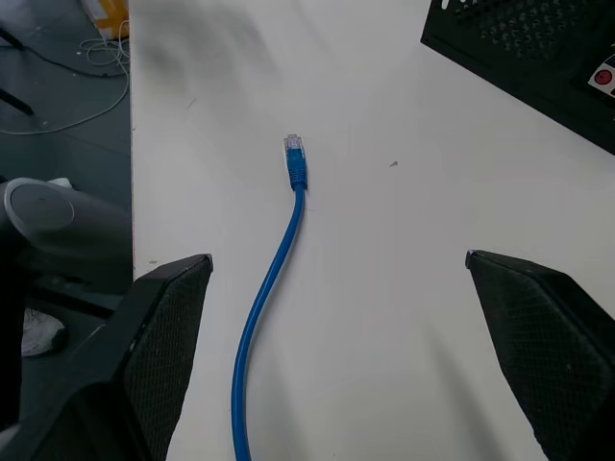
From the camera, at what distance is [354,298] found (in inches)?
7.66

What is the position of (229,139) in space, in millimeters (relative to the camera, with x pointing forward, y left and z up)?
(256, 51, 62)

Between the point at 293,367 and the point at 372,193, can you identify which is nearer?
the point at 293,367

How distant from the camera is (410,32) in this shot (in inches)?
13.20

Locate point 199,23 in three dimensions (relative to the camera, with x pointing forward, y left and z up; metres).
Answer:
(0.334, 0.093, 0.184)

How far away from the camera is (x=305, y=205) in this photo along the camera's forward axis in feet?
0.744

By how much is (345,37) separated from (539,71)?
15.4 centimetres

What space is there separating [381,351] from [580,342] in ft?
0.407

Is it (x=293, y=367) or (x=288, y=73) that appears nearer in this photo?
(x=293, y=367)

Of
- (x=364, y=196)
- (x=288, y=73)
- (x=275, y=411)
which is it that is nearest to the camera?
(x=275, y=411)

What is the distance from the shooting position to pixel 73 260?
37.9 centimetres

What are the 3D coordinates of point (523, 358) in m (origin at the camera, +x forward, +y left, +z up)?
(0.077, -0.045, -0.026)

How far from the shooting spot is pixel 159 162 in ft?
0.805

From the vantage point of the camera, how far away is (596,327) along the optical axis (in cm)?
6.3

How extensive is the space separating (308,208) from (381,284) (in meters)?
0.062

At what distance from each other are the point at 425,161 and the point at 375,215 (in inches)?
2.31

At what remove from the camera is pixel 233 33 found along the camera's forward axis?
0.327 metres

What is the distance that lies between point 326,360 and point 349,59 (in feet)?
0.797

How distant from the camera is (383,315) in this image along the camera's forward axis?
190 millimetres

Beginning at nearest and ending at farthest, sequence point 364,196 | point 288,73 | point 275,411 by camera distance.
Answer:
point 275,411 → point 364,196 → point 288,73

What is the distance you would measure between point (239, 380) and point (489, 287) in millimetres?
119

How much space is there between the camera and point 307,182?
0.776 feet

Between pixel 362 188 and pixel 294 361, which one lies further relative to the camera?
pixel 362 188
